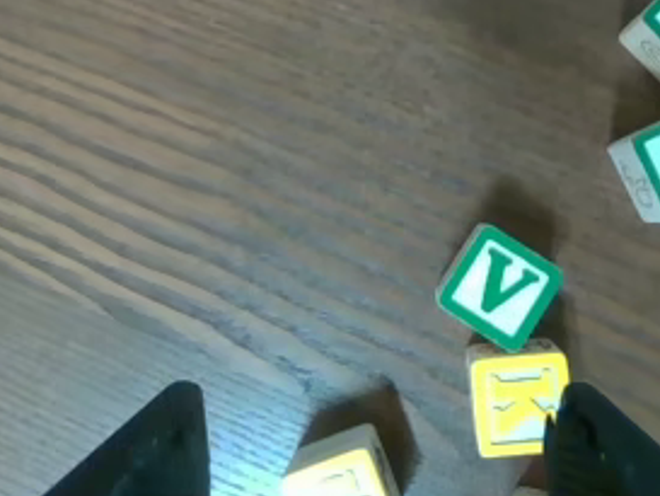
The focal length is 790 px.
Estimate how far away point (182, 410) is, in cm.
8.6
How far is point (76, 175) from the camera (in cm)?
29.0
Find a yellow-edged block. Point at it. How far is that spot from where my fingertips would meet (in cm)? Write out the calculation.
Where the fingertips would meet: pixel (362, 429), depth ≈ 9.5 cm
Yellow-edged block: pixel (518, 378), depth ≈ 24.4 cm
Forward = object depth − fingertip depth = 24.4 − 9.5 = 14.9 cm
Right of the fingertips ≈ 4.7 cm
Down from the fingertips ≈ 3.7 cm
Straight-line distance = √(forward² + right² + down²) = √(14.9² + 4.7² + 3.7²) = 16.1 cm
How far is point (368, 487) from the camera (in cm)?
24.5
